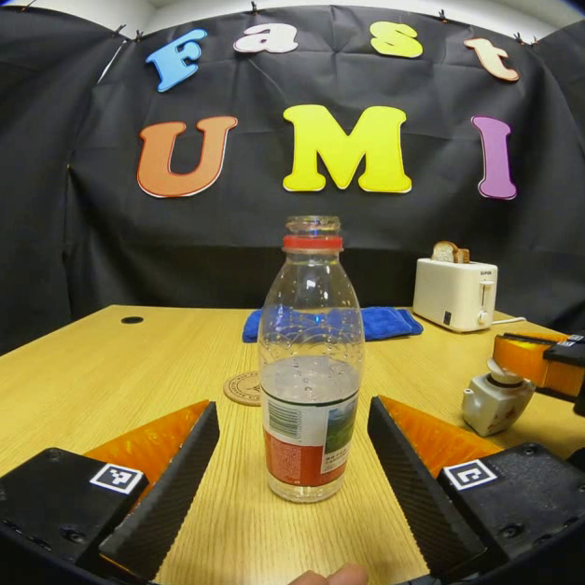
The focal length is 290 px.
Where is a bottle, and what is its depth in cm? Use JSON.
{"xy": [313, 329], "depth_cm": 14.2}
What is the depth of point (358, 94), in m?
0.653
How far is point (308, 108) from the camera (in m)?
0.665
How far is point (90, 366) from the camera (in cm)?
34.8
